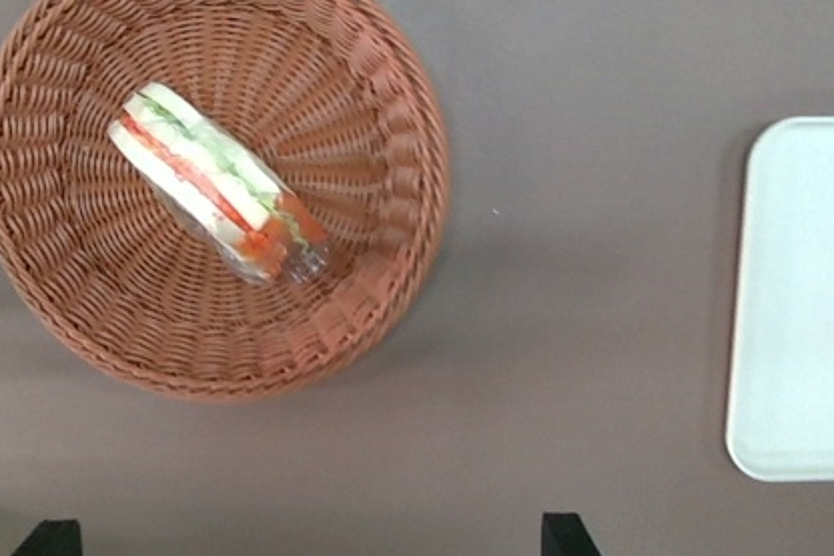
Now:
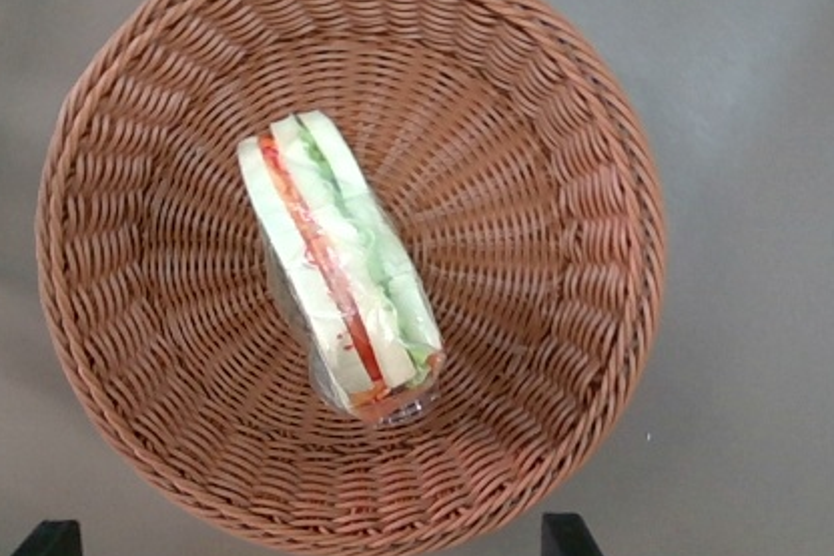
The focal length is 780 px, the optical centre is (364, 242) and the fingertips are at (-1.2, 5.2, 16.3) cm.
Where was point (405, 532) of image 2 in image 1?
[343, 344]
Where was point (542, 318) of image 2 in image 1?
[377, 159]
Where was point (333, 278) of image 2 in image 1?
[197, 181]
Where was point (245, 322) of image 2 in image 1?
[174, 255]
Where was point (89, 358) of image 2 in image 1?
[73, 323]
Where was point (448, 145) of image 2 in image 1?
[254, 66]
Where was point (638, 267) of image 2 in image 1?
[411, 91]
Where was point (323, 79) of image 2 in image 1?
[148, 59]
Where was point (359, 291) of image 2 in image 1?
[217, 181]
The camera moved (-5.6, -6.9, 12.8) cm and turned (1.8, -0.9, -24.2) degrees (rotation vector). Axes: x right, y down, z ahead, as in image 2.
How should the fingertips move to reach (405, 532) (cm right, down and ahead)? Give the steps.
In image 1: (343, 344)
Lens distortion: small
Corrected for the turn = (343, 344) rotated by (-1.8, 0.9, 24.2) degrees = (310, 353)
Disparity in y = 353 − 532 = -179 px
Pixels from centre = 353 − 242 = 111 px
Depth = (focal length × move down − pixels from centre × move ahead) ÷ disparity = (780 × (-6.9) − 111 × 12.8) ÷ (-179) = (-5382 − 1420.8) ÷ (-179) = -6802.8 ÷ (-179) = 38.0 cm
Right of the camera = (x − centre x) × depth ÷ focal length = (405 − 364) × 38.0 ÷ 780 = 2.0 cm
Down from the camera = (y − centre y) × depth ÷ focal length = (532 − 242) × 38.0 ÷ 780 = 14.1 cm
From the fingertips = (right, down, depth) − fingertips = (2.0, 14.1, 38.0) − (-1.2, 5.2, 16.3) = (3.2, 8.9, 21.7) cm
Between the fingers? no
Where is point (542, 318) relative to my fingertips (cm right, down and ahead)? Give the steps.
In image 1: (377, 159)
Lens distortion: small
Corrected for the turn = (377, 159) rotated by (-1.8, 0.9, 24.2) degrees = (417, 198)
Disparity in x = 417 − 542 = -125 px
Pixels from centre = 417 − 364 = 53 px
Depth = (focal length × move right − pixels from centre × move ahead) ÷ disparity = (780 × (-5.6) − 53 × 12.8) ÷ (-125) = (-4368 − 678.4) ÷ (-125) = -5046.4 ÷ (-125) = 40.4 cm
Right of the camera = (x − centre x) × depth ÷ focal length = (542 − 364) × 40.4 ÷ 780 = 9.2 cm
Down from the camera = (y − centre y) × depth ÷ focal length = (318 − 242) × 40.4 ÷ 780 = 3.9 cm
From the fingertips = (right, down, depth) − fingertips = (9.2, 3.9, 40.4) − (-1.2, 5.2, 16.3) = (10.4, -1.3, 24.1) cm
Between the fingers? no
